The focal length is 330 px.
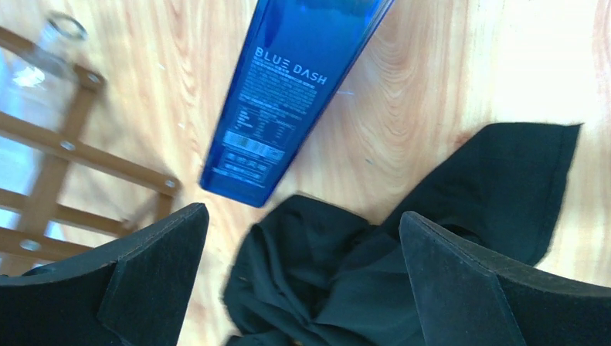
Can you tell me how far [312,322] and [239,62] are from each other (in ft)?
0.724

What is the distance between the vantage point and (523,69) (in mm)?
224

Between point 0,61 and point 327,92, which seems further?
point 0,61

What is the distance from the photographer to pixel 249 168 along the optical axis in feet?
0.774

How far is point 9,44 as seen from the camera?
0.329 meters

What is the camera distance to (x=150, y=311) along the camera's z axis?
3.81 inches

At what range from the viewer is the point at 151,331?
98mm

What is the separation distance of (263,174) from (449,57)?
0.158 metres

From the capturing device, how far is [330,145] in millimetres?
299

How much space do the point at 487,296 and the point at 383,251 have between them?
0.154 m

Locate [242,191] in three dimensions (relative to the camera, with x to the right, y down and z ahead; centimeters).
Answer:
(-4.8, 1.4, 25.1)

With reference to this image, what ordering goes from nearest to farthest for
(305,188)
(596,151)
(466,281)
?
1. (466,281)
2. (596,151)
3. (305,188)

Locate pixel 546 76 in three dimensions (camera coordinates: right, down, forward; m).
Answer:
(0.160, -0.064, 0.219)

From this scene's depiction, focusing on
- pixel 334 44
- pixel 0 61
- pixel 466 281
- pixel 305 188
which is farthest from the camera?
pixel 0 61

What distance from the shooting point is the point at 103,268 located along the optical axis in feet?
0.251

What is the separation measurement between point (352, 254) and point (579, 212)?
0.538 ft

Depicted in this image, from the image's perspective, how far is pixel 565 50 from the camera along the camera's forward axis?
0.211 metres

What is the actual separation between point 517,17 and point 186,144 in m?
0.319

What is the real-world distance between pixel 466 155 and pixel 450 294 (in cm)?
17.8

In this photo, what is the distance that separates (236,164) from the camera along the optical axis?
23.3cm

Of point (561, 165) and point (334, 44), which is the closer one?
point (334, 44)

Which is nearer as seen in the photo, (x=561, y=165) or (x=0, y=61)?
(x=561, y=165)

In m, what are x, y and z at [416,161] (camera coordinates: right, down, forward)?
(0.091, -0.009, 0.272)
